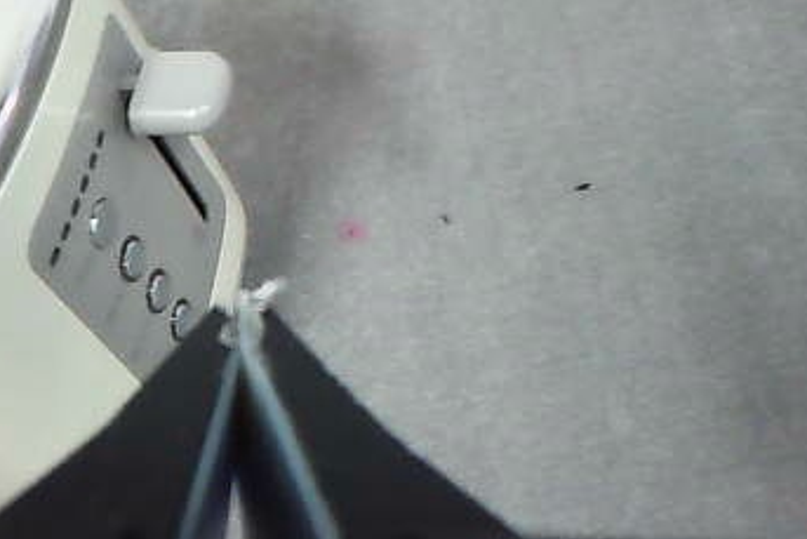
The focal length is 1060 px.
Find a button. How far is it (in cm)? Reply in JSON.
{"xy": [182, 92], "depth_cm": 31.0}
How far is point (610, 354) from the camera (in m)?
0.36
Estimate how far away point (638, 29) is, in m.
0.43
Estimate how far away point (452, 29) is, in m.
0.46
